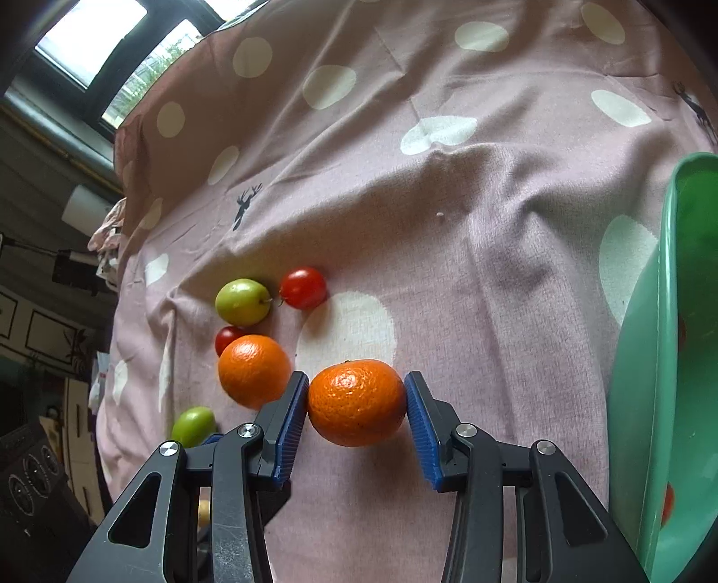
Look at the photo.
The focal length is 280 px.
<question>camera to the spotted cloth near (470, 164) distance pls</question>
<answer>Its depth is about 13.0 centimeters.</answer>
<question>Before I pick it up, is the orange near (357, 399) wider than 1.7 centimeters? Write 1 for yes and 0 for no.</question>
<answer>1</answer>
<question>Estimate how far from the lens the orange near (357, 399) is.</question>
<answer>That's 9.8 centimeters.</answer>
